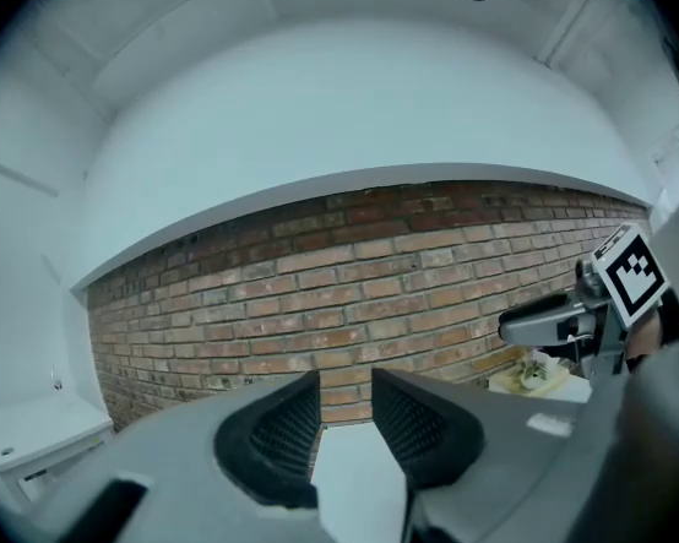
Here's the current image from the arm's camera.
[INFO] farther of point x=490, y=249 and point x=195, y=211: point x=490, y=249
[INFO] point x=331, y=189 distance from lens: 48.7 cm
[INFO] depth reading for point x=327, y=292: 52.2 cm
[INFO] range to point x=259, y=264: 55.0 cm
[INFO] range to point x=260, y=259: 55.2 cm
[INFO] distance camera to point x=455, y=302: 49.0 cm
